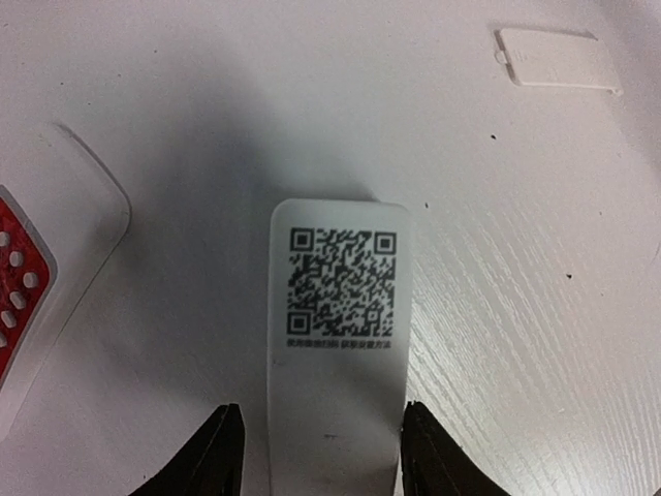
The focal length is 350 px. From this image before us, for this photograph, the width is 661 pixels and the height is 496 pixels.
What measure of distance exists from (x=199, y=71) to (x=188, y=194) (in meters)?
0.042

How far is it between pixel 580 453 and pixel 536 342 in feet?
0.214

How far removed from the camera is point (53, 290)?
85mm

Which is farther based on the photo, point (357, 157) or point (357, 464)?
point (357, 157)

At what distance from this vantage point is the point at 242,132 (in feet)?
0.339

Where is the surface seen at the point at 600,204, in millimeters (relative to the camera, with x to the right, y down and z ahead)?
(106, -14, 104)

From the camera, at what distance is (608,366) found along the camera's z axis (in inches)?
4.04

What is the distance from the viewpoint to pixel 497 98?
0.343ft

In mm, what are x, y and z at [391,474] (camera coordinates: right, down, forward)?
(20, 64, 81)

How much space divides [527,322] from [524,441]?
0.048 meters

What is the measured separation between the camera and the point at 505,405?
0.102 m

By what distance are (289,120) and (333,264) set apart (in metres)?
0.049

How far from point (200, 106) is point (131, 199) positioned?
3.7 centimetres

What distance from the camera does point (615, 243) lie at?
0.340ft

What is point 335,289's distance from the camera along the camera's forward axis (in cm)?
8.2

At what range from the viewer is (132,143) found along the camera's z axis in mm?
103

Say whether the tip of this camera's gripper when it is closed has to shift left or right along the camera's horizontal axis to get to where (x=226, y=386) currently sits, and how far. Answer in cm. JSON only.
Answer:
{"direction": "left", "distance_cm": 2.9}

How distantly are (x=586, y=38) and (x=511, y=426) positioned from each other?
0.162m

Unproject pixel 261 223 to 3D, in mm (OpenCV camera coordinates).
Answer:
(-17, -5, 102)

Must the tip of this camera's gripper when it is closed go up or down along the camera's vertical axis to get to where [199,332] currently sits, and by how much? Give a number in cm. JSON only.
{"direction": "up", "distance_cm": 2.5}

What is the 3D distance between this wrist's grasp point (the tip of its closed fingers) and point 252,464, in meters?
0.032

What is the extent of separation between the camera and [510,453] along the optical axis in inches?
3.99

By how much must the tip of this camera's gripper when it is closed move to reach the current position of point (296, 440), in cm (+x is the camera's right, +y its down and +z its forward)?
(-0.6, -0.1, -1.2)

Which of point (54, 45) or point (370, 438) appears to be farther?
point (54, 45)
